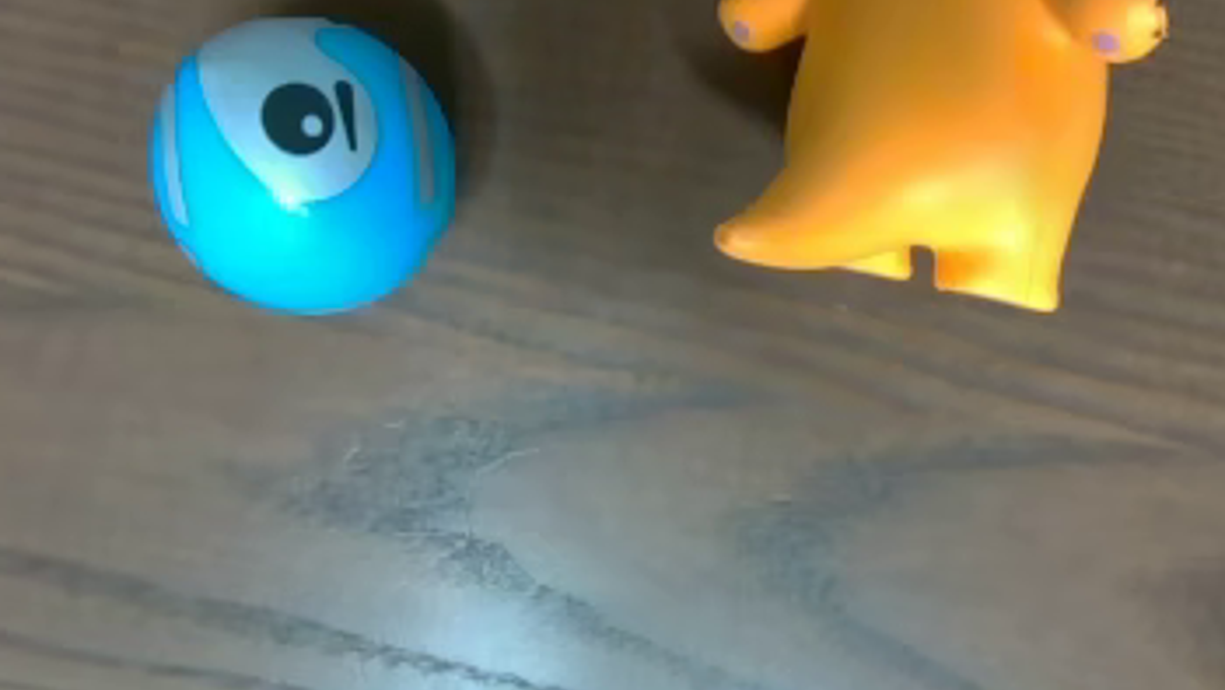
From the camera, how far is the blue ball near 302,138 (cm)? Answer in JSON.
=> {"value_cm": 20.5}
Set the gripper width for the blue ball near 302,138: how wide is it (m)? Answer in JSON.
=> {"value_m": 0.056}
